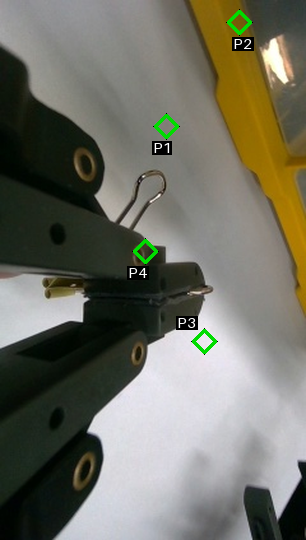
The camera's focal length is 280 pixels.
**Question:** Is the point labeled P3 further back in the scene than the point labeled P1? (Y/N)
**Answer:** Y

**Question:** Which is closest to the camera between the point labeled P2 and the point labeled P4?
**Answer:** In the depth comparison of the point labeled P2 and the point labeled P4, the closer one is the point labeled P4.

